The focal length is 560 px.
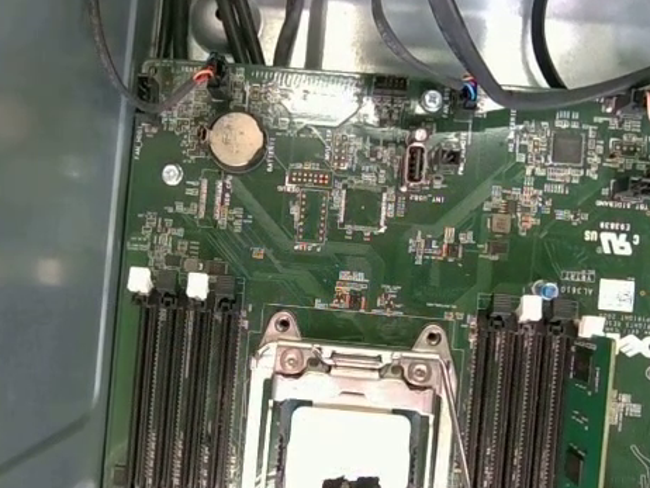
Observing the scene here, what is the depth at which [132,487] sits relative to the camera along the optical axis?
20.1cm

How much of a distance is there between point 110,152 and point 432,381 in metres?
0.14

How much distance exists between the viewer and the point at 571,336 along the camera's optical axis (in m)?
0.20

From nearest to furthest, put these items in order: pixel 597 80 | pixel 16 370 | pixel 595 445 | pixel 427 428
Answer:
1. pixel 16 370
2. pixel 595 445
3. pixel 427 428
4. pixel 597 80

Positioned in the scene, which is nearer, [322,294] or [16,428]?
[16,428]

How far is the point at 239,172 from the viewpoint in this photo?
210 millimetres

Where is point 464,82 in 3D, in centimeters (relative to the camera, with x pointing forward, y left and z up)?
(18.7, -4.6, 5.3)

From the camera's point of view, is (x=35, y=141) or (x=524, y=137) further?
(x=524, y=137)

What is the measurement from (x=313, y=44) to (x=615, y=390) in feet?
0.58

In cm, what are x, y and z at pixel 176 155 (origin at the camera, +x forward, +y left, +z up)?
(21.1, 5.6, 3.3)

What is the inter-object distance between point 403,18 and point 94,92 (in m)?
0.12

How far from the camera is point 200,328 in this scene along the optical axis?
20.4 cm

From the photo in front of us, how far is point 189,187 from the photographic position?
21.0cm

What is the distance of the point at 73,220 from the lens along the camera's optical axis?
0.573ft

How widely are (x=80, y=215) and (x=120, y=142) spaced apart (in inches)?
1.51

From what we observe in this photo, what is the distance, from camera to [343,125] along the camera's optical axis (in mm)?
211

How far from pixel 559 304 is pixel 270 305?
0.10 meters

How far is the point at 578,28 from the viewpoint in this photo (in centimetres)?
22.6

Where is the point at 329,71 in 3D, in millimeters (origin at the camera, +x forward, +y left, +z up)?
(212, -2, 65)

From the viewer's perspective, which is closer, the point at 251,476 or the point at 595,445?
the point at 595,445

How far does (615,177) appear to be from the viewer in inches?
8.23

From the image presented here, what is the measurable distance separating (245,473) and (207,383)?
3.6 cm

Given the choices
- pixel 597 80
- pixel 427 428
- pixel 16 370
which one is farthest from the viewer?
pixel 597 80
